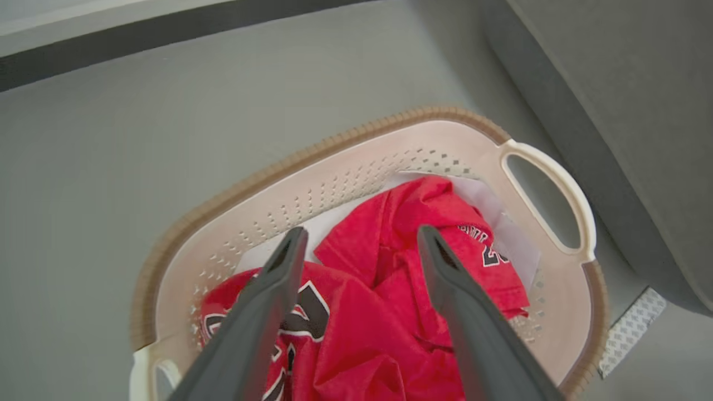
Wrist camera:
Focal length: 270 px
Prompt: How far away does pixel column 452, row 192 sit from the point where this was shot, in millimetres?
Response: 257 mm.

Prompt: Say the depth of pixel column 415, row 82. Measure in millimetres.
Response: Close to 419 mm.

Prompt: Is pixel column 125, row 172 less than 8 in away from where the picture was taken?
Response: No.

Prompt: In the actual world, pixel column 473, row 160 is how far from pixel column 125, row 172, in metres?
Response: 0.371 m or so.

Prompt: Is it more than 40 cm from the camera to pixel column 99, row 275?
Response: No.

